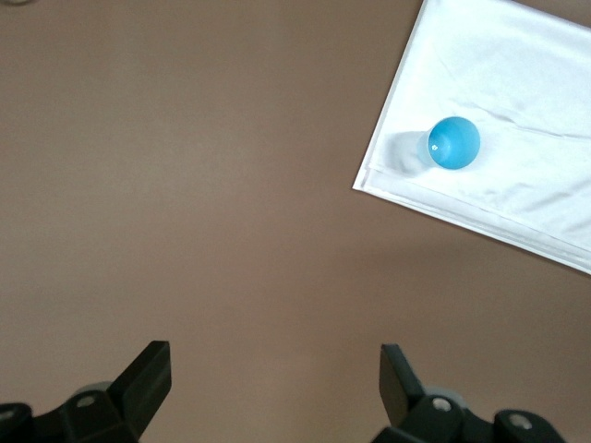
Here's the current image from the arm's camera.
Input: What's the straight distance from point (574, 183) over to the blue cup at (453, 142)?
Output: roughly 22.9 centimetres
Input: distance from camera to point (574, 183)?
Output: Maybe 58.3 centimetres.
Input: How far does point (466, 86) sit from point (524, 342)?
Output: Approximately 45.1 centimetres.
Input: how far point (183, 287) from point (70, 137)
Output: Somewhere around 31.9 centimetres.
Input: Kindly provide the distance between point (41, 126) and point (58, 324).
Output: Just about 34.9 centimetres.
Input: What's the camera's distance to point (41, 126)?
Output: Approximately 60.1 centimetres.
Input: Camera distance of point (524, 342)?
Output: 62.2 centimetres.
